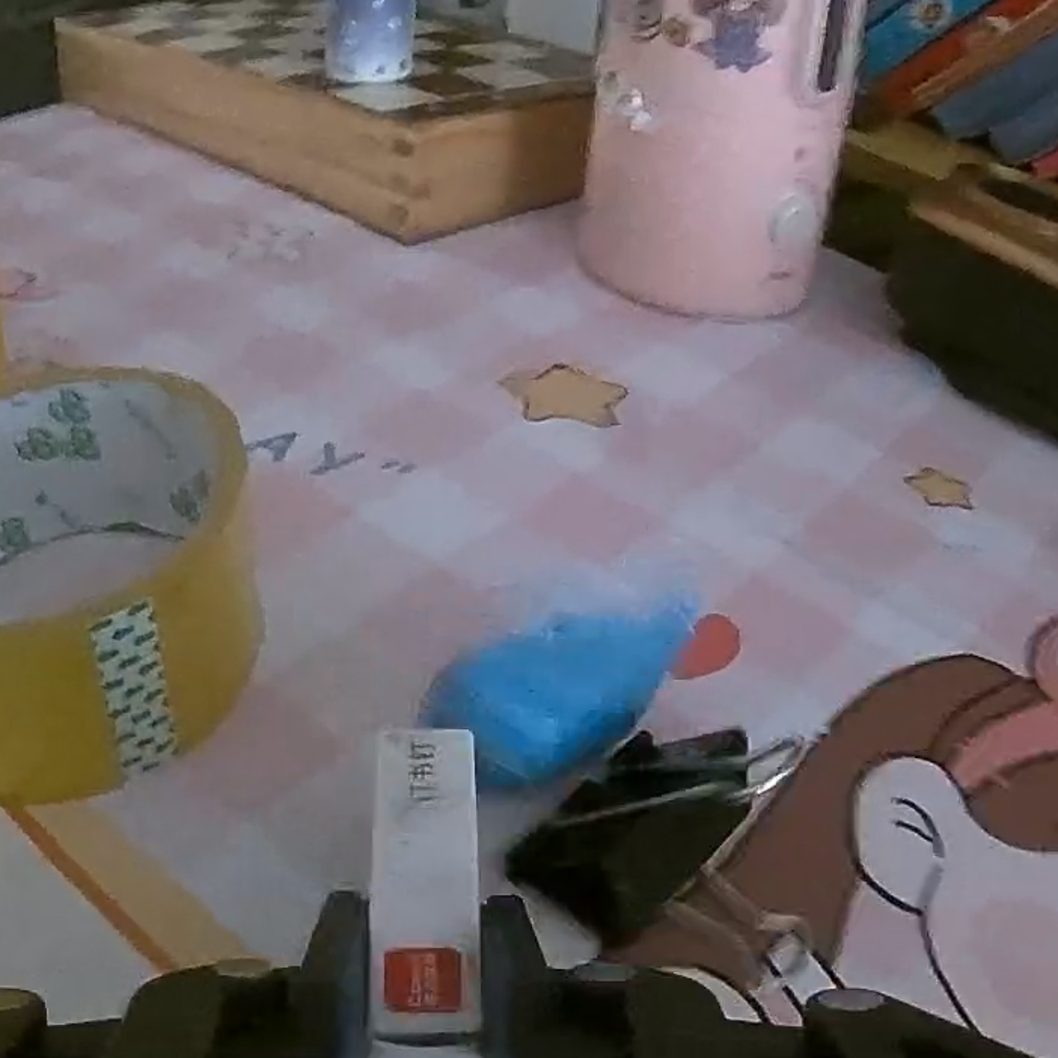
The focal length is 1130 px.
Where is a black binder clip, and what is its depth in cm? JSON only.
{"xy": [632, 822], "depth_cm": 18.1}
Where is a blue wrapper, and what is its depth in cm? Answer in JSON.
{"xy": [556, 678], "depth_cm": 18.8}
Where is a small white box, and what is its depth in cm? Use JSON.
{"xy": [424, 905], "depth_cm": 12.7}
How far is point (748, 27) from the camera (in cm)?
28.2
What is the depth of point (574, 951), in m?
0.182
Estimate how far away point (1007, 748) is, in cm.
21.9
